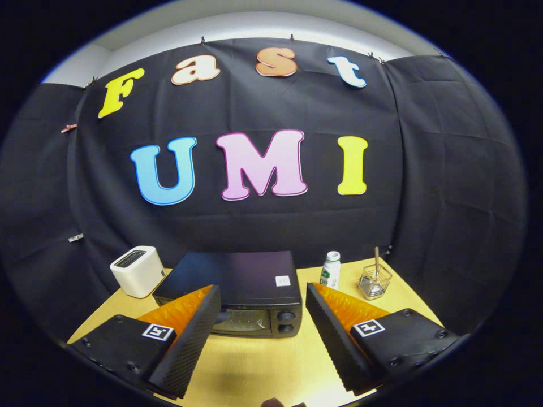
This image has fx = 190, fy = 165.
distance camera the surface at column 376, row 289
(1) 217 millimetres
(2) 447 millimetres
2
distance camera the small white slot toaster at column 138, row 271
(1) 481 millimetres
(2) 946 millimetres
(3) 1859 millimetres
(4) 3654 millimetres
1
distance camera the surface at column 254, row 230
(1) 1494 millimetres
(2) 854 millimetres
2
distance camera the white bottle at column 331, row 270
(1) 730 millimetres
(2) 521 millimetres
2
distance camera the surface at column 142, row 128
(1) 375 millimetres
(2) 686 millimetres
2
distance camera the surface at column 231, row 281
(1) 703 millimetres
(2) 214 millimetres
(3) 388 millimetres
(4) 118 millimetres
3
